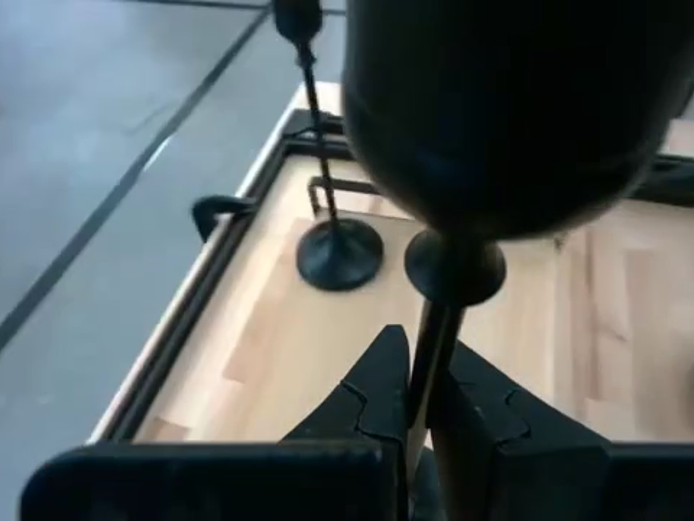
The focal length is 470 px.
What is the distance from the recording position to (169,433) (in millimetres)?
445

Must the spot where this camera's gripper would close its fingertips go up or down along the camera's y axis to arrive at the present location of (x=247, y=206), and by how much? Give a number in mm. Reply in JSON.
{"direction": "up", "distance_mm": 87}

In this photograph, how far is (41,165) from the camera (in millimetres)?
2086

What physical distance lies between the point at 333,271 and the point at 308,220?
261 mm

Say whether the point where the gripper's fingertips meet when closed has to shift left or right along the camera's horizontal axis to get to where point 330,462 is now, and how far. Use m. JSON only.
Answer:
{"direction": "left", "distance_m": 0.018}

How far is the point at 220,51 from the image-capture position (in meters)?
2.54

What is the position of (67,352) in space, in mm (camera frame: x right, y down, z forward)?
(-867, 286, 1490)

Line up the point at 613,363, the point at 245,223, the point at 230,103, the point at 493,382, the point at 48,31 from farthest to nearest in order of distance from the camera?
the point at 48,31, the point at 230,103, the point at 245,223, the point at 613,363, the point at 493,382

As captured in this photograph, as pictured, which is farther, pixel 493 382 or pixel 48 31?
pixel 48 31

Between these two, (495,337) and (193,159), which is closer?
(495,337)

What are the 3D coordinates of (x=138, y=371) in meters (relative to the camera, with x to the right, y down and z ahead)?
(-0.207, 0.110, 0.474)

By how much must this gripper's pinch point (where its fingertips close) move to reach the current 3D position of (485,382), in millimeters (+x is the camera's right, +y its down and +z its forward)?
(6, 0, -34)

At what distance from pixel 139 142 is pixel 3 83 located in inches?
41.06

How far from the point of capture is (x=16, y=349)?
152.1cm

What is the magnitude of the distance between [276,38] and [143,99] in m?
0.77

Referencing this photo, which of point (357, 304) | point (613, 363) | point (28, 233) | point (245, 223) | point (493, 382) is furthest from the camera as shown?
point (28, 233)

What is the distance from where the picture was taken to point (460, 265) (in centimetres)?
7.1

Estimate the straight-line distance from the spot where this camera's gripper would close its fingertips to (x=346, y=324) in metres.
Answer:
0.23

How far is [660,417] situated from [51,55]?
10.592 ft

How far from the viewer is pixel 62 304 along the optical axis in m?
1.61

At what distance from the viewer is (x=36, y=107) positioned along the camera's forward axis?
2360mm

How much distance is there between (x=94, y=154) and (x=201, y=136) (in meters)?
0.47

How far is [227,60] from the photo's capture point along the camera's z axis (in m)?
2.47

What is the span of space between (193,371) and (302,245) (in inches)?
8.22

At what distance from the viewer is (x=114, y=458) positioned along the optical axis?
3.6 cm

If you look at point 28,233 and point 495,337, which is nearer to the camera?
point 495,337

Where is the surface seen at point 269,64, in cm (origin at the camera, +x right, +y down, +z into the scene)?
(-38.9, -99.5, 240.8)
